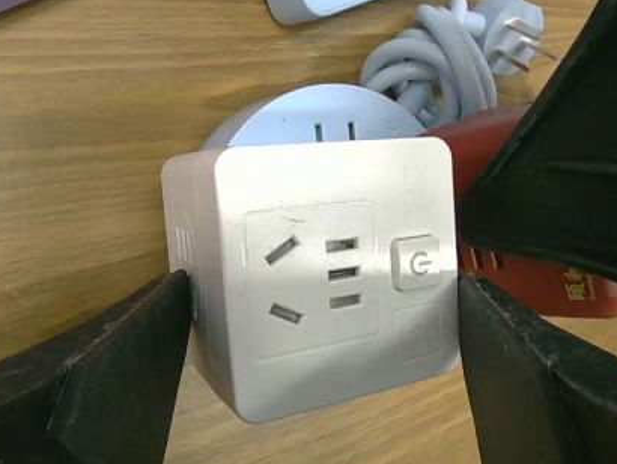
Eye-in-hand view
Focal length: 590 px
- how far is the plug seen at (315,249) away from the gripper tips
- 2.6 centimeters
